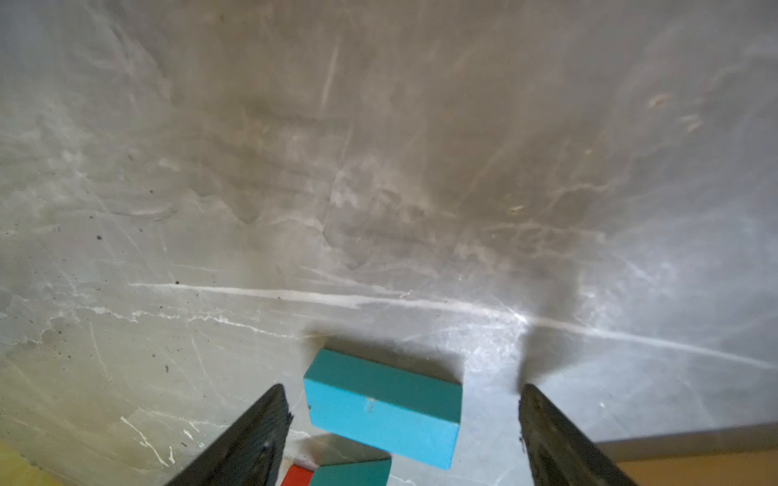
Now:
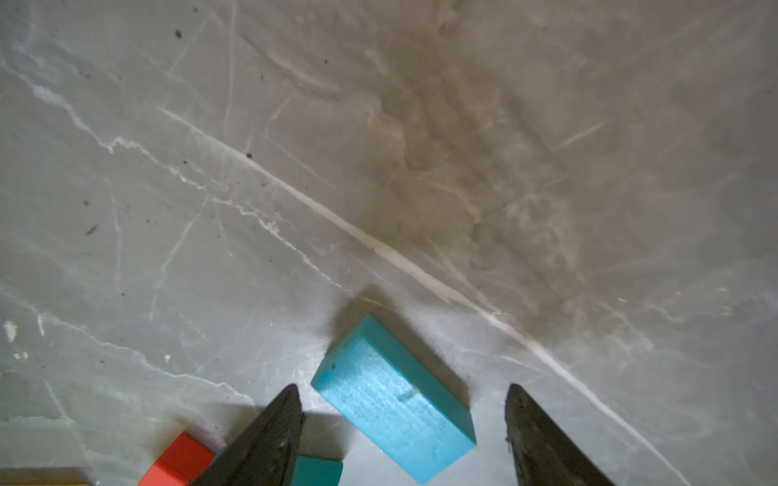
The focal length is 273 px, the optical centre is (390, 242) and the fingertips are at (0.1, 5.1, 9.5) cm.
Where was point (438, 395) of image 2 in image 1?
[400, 392]
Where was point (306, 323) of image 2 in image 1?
[291, 371]
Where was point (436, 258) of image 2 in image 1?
[321, 278]
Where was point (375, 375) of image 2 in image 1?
[338, 401]
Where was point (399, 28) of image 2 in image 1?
[157, 128]
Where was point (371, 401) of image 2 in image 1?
[352, 421]
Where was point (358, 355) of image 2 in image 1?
[316, 393]
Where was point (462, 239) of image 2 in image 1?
[324, 250]
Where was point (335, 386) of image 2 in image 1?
[322, 420]
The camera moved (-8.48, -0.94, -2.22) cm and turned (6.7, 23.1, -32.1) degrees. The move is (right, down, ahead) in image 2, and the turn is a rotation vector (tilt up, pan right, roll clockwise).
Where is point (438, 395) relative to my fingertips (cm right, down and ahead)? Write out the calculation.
In image 1: (400, 392)
Lens distortion: small
Without the rotation = (400, 392) rotated by (-6.7, -23.1, 32.1) degrees = (172, 405)
Parallax in x = 172 − 438 = -266 px
Pixels from centre = 172 − 390 = -218 px
Depth = (focal length × move right − pixels from centre × move ahead) / parallax = (273 × (-8.48) − (-218) × (-2.22)) / (-266) = (-2315.04 − 483.96) / (-266) = -2799 / (-266) = 10.5 cm
Right of the camera ≈ 1.8 cm
Down from the camera ≈ 5.5 cm
From the fingertips = (right, down, depth) − fingertips = (1.8, 5.5, 10.5) − (0.1, 5.1, 9.5) = (1.7, 0.4, 1.0) cm
Between the fingers? maybe
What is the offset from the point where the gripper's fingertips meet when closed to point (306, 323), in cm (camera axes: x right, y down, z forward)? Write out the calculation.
In image 1: (291, 371)
Lens distortion: small
Without the rotation = (291, 371) rotated by (-6.7, -23.1, 32.1) degrees = (28, 322)
Parallax in x = 28 − 306 = -278 px
Pixels from centre = 28 − 390 = -362 px
Depth = (focal length × move right − pixels from centre × move ahead) / parallax = (273 × (-8.48) − (-362) × (-2.22)) / (-278) = (-2315.04 − 803.64) / (-278) = -3118.68 / (-278) = 11.2 cm
Right of the camera ≈ -3.5 cm
Down from the camera ≈ 3.1 cm
From the fingertips = (right, down, depth) − fingertips = (-3.5, 3.1, 11.2) − (0.1, 5.1, 9.5) = (-3.6, -2.0, 1.7) cm
Between the fingers? no
